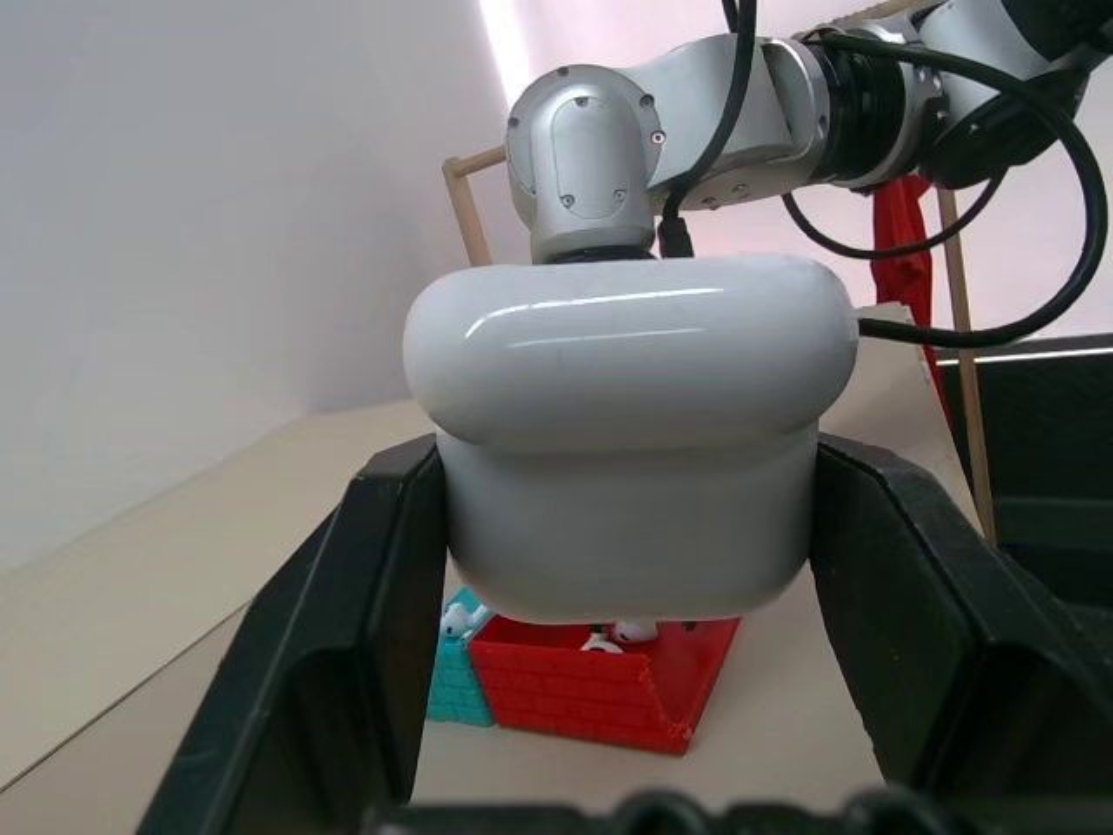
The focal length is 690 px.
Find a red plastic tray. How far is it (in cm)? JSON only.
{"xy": [639, 696], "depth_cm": 20.5}
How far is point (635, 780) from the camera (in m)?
0.196
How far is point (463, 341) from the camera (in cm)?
7.5
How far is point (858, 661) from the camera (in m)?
0.077
